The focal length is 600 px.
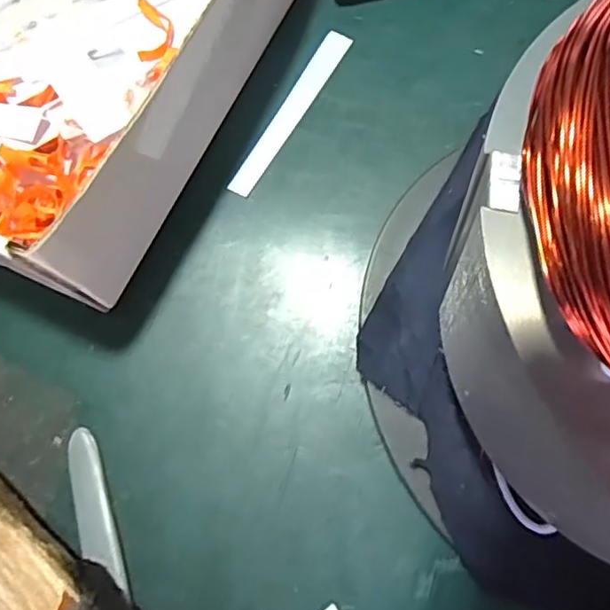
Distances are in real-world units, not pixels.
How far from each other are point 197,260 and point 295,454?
96 mm

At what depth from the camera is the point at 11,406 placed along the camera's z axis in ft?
0.936

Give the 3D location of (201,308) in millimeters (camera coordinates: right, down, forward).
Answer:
(-47, -2, 284)

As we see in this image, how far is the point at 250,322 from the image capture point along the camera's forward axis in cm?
28.1

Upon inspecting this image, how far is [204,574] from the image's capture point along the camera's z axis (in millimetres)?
262

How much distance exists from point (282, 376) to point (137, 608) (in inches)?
3.74

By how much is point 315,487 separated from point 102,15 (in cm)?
23.3

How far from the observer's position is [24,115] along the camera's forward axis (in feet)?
0.845

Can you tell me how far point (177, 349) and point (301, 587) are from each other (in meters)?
0.103

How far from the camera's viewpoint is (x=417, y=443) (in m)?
0.247

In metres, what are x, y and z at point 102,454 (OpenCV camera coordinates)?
(-0.083, 0.056, 0.275)

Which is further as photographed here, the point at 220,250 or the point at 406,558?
the point at 220,250

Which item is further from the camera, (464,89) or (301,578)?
(464,89)

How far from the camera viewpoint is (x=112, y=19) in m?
0.269

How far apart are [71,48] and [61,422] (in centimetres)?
16.6

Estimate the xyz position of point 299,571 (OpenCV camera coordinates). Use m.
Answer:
(-0.001, 0.095, 0.261)

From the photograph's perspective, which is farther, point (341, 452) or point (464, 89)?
point (464, 89)

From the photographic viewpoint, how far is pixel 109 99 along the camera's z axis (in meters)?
0.256

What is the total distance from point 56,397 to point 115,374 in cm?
2.7

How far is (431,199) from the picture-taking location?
271 millimetres

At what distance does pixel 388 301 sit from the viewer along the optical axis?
26.2cm
